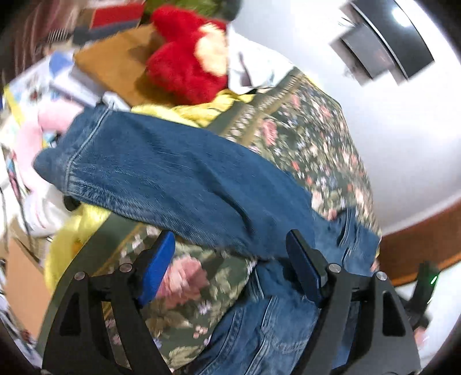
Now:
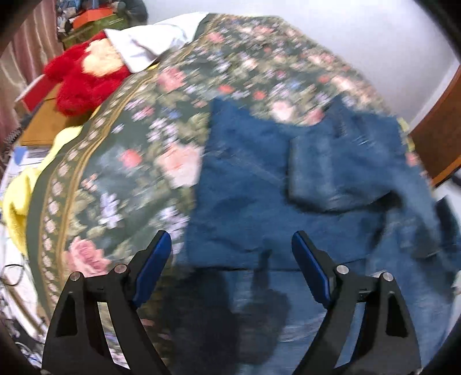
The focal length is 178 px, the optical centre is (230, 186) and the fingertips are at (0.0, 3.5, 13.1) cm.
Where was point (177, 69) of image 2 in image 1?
[275, 126]
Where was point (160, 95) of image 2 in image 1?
[265, 150]
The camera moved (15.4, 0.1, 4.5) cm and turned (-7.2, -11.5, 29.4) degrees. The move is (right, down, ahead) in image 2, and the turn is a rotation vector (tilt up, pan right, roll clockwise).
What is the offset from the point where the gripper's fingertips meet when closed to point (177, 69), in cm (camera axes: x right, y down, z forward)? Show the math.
Match in image 1: (275, 126)
Lens distortion: too large to triangulate
Estimated depth ≈ 23.8 cm
Right of the camera ≈ -8.9 cm
Down from the camera ≈ -19.3 cm
Offset = (right, down, depth) - fingertips = (-8.9, -19.3, 23.8) - (0.0, 3.5, 13.1) = (-8.9, -22.8, 10.7) cm
If I closed now, would that point be between the fingertips? no
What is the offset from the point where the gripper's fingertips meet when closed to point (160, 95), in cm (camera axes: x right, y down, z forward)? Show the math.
Match in image 1: (265, 150)
Lens distortion: too large to triangulate
Estimated depth ≈ 20.2 cm
Right of the camera ≈ -9.4 cm
Down from the camera ≈ -12.0 cm
Offset = (right, down, depth) - fingertips = (-9.4, -12.0, 20.2) - (0.0, 3.5, 13.1) = (-9.4, -15.5, 7.1) cm
If I closed now, would that point be between the fingertips? no
